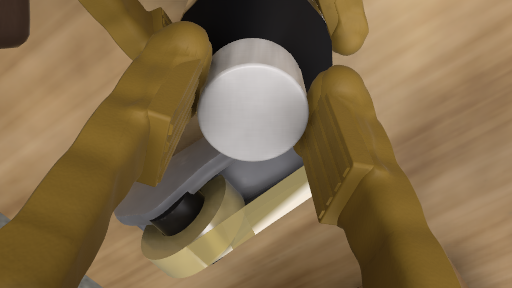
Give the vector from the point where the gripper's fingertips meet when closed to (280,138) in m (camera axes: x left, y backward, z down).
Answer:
(-0.007, 0.005, 0.015)

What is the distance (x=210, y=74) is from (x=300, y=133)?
0.030 m

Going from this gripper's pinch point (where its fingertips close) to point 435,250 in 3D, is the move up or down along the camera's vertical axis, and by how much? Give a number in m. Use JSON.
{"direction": "down", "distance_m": 0.037}

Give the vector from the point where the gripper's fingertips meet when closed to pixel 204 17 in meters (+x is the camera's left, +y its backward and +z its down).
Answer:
(0.016, -0.009, -0.024)

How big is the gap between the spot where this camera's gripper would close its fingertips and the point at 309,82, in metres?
0.025

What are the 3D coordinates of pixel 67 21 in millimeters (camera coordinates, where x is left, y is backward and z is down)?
(104, -250, -67)

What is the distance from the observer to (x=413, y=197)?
0.333 ft

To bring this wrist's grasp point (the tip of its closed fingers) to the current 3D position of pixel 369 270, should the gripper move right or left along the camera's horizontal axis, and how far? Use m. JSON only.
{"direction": "right", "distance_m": 0.025}

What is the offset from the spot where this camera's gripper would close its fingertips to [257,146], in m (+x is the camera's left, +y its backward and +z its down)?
(-0.001, 0.004, 0.017)

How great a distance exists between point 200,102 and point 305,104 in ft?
0.094

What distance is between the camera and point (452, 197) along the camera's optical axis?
12.71 inches

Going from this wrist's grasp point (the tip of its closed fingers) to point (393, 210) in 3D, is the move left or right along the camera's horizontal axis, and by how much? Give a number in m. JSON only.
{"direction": "right", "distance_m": 0.030}

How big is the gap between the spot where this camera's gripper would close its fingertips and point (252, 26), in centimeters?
2.0

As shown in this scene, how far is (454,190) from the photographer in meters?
0.319

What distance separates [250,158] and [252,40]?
3.4cm

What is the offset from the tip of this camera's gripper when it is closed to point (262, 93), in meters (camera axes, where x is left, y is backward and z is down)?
(-0.002, 0.013, 0.003)

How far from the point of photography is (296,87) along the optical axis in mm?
121

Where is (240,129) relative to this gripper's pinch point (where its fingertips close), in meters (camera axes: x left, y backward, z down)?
(0.004, 0.007, 0.012)

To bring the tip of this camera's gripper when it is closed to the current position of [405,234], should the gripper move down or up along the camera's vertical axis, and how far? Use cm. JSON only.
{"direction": "down", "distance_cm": 3.5}

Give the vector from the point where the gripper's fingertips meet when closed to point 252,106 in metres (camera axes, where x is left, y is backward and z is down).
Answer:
(0.001, 0.011, 0.006)
